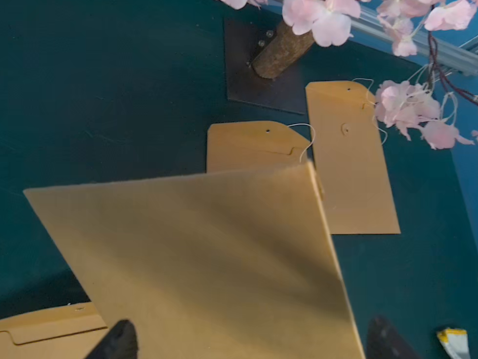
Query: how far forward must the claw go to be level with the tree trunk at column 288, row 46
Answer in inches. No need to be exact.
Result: 16 inches
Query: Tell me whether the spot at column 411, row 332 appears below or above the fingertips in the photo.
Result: below
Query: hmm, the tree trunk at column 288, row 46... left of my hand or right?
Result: right
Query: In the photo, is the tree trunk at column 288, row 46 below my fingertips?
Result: no
